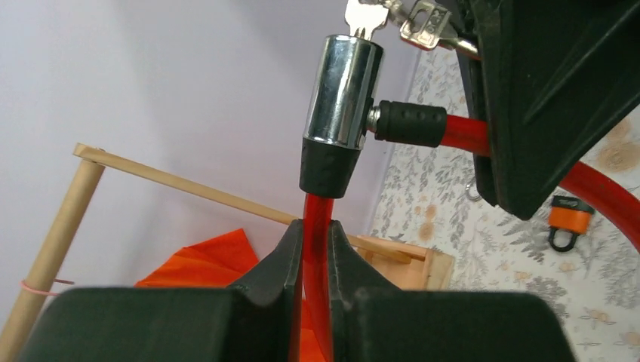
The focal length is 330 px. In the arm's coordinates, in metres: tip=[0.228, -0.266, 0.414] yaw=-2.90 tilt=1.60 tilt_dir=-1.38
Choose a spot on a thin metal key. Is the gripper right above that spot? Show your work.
Thin metal key: pixel (365, 15)
Going straight down, the gripper lands: right of the image
Gap right in the image ≈ 0.075 m, ignoring height (the point only appears left of the landing spot because of the viewpoint)
Gap up in the image ≈ 0.038 m
Image right, in the arm's axes = (cos(yaw), sin(yaw)) = (cos(-2.90), sin(-2.90)) = (-0.971, -0.239)
Image up, in the arm's axes = (-sin(yaw), cos(yaw)) = (0.239, -0.971)
Move = gap right * image right + gap up * image up = 0.075 * (-0.971, -0.239) + 0.038 * (0.239, -0.971) = (-0.064, -0.055) m
Goal = tip + move = (0.228, -0.266) + (-0.064, -0.055) = (0.164, -0.321) m
Length of the move = sqrt((-0.064)^2 + (-0.055)^2) = 0.084 m
Lined up (within 0.02 m)? 0.084 >= 0.02, so no
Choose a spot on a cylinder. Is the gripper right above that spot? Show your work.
Cylinder: pixel (340, 105)
Going straight down, the gripper lands: right of the image
Gap right in the image ≈ 0.052 m, ignoring height (the point only appears left of the landing spot because of the viewpoint)
Gap up in the image ≈ 0.013 m
Image right, in the arm's axes = (cos(yaw), sin(yaw)) = (cos(-2.90), sin(-2.90)) = (-0.971, -0.239)
Image up, in the arm's axes = (-sin(yaw), cos(yaw)) = (0.239, -0.971)
Move = gap right * image right + gap up * image up = 0.052 * (-0.971, -0.239) + 0.013 * (0.239, -0.971) = (-0.047, -0.025) m
Goal = tip + move = (0.228, -0.266) + (-0.047, -0.025) = (0.181, -0.291) m
Length of the move = sqrt((-0.047)^2 + (-0.025)^2) = 0.053 m
Lined up (within 0.02 m)? 0.053 >= 0.02, so no
